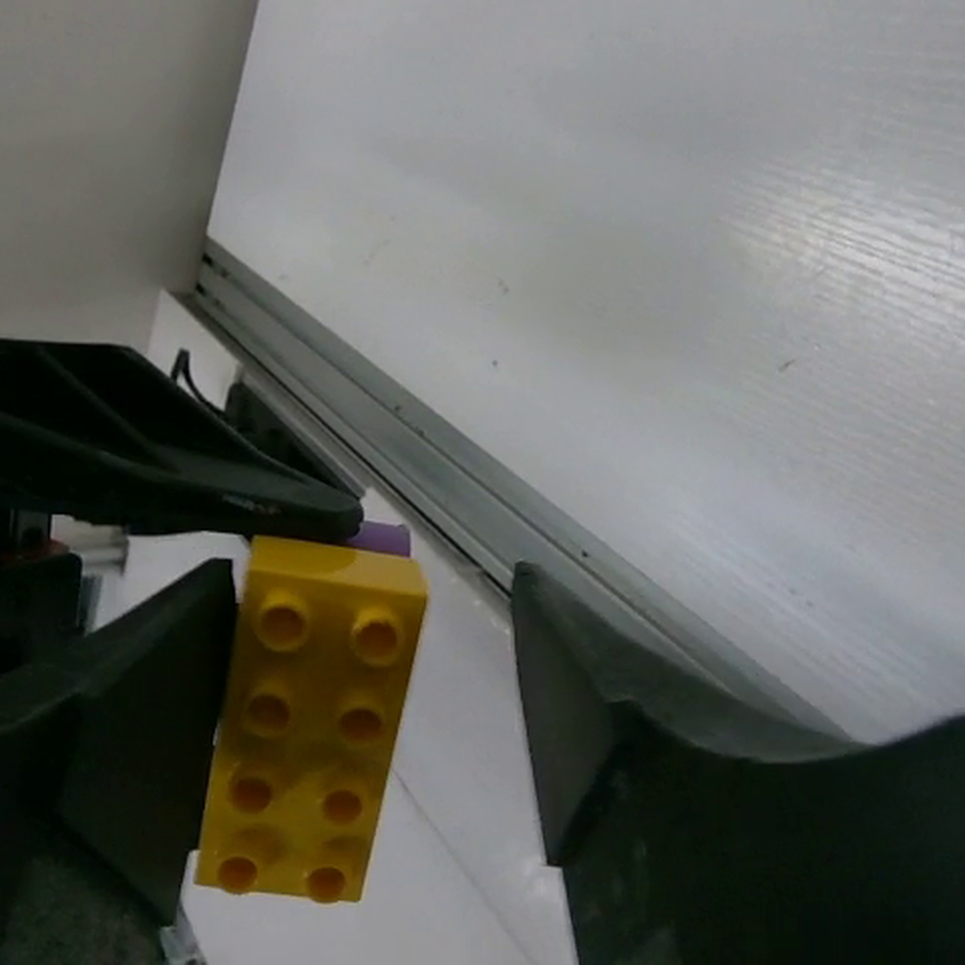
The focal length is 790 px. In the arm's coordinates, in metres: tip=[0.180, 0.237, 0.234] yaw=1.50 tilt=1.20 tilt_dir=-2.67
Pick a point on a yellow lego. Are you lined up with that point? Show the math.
Yellow lego: pixel (318, 742)
Spot straight below the gripper: (384, 577)
Gap right in the image ≈ 0.004 m
Gap up in the image ≈ -0.027 m
Image right, in the arm's axes = (cos(yaw), sin(yaw)) = (cos(1.50), sin(1.50)) = (0.071, 0.997)
Image up, in the arm's axes = (-sin(yaw), cos(yaw)) = (-0.997, 0.071)
Move = gap right · image right + gap up · image up = 0.004 · (0.071, 0.997) + (-0.027) · (-0.997, 0.071) = (0.027, 0.002) m
New position = tip + move = (0.180, 0.237) + (0.027, 0.002) = (0.207, 0.239) m
Length of the move = √(0.027² + 0.002²) = 0.027 m
Lined up (within 0.02 m)? 0.027 ≥ 0.02, so no
